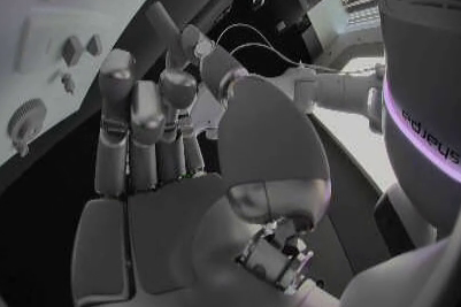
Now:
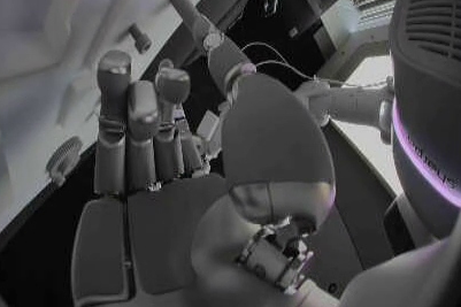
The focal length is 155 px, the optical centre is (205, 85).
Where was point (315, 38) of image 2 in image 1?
[303, 37]
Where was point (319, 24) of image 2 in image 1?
[307, 24]
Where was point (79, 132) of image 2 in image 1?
[43, 95]
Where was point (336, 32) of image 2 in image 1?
[324, 33]
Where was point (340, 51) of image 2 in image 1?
[328, 51]
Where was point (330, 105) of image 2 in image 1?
[317, 91]
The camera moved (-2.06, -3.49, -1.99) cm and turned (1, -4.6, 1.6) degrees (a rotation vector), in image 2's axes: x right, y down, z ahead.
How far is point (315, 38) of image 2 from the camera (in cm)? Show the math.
Same point in image 1: (303, 37)
Lens distortion: too large to triangulate
Estimated depth ≈ 299.9 cm
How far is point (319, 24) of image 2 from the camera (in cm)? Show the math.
Same point in image 1: (307, 24)
Lens distortion: too large to triangulate
Estimated depth ≈ 288.3 cm
